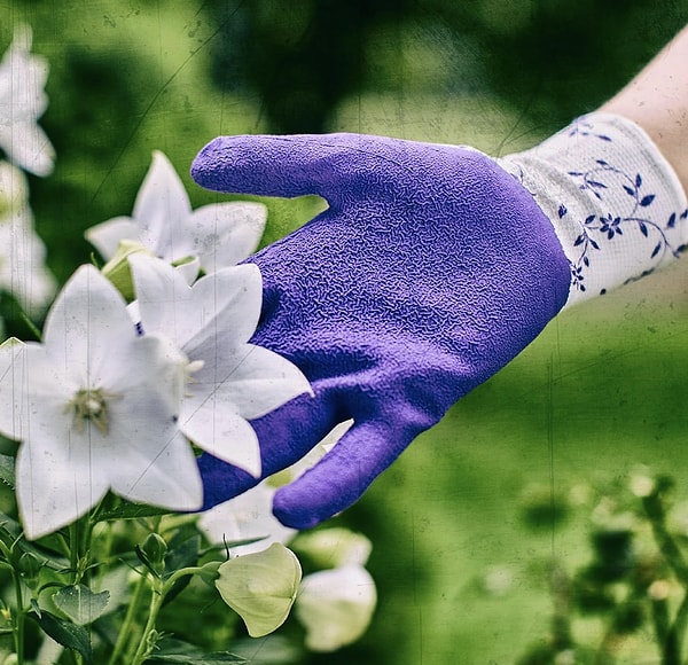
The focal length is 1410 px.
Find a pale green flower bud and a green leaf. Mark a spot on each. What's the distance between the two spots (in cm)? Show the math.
Pale green flower bud: at (260, 587), depth ≈ 51.1 cm
Green leaf: at (132, 511), depth ≈ 50.2 cm
Offset across the image ≈ 5.3 cm
Depth offset = 51.1 - 50.2 = 0.9 cm
Distance = √(offset across the image² + depth offset²) = √(5.3² + 0.9²) = 5.4 cm
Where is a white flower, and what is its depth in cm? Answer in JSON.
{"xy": [217, 354], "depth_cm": 49.9}
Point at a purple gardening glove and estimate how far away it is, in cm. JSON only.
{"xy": [381, 296], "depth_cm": 55.7}
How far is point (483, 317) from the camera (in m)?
0.562
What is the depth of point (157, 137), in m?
0.683
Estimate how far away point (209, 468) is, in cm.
50.2
